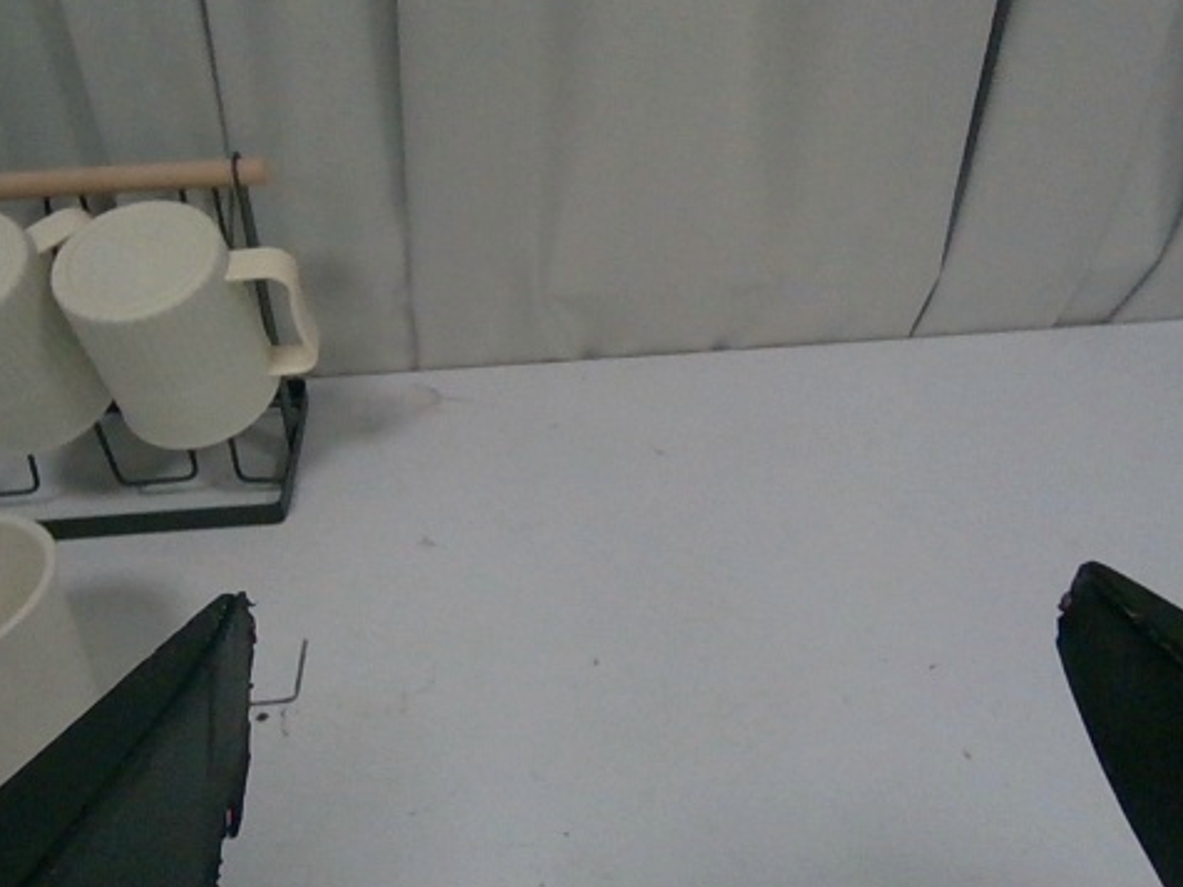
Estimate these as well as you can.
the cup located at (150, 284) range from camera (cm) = 42.7
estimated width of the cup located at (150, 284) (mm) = 100
